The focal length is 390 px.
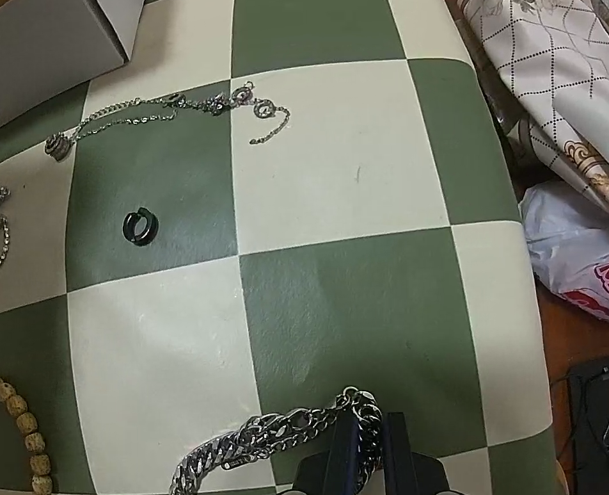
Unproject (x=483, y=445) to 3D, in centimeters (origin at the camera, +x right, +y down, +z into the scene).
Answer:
(6.2, 6.8, 11.4)

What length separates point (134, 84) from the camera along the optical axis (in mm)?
166

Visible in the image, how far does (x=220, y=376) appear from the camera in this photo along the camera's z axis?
12.8 centimetres

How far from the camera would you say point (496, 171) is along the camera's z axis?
142 mm

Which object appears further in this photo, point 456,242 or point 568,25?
point 568,25

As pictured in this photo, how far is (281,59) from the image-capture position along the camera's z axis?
0.532 ft

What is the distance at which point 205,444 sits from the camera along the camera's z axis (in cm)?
12.2

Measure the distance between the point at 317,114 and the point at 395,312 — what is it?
8.3cm

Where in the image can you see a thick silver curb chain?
[251,452]

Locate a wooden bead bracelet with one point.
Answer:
(5, 458)

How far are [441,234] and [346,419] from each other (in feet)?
0.238

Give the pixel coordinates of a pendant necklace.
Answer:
[162,113]

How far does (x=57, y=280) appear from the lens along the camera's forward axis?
14.3 cm

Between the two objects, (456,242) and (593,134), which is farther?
(593,134)

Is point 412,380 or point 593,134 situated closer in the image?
point 412,380

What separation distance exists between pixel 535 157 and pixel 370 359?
514mm

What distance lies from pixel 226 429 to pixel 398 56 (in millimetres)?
166

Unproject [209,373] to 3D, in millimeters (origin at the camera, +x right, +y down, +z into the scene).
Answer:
(-34, 42, 128)

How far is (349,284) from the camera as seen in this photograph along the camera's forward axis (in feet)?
0.437

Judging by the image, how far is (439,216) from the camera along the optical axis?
138 millimetres
